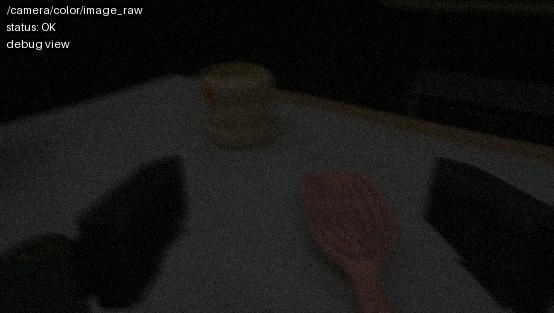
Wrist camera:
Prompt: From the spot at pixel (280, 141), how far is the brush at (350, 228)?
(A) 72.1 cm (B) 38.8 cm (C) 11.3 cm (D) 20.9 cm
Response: (D)

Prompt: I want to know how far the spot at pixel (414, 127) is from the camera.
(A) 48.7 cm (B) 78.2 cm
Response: (A)

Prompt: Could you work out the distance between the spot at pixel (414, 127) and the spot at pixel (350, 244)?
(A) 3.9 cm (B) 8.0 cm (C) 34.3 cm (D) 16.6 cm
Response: (C)

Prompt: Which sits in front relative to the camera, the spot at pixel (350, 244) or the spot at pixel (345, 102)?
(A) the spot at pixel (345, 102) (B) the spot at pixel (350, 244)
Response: (B)

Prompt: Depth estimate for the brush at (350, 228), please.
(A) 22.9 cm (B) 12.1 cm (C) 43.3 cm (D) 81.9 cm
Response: (A)

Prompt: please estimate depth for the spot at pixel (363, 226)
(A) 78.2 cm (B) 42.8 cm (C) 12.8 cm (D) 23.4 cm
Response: (D)

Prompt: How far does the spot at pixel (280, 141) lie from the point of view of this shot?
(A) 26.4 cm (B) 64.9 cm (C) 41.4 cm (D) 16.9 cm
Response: (C)

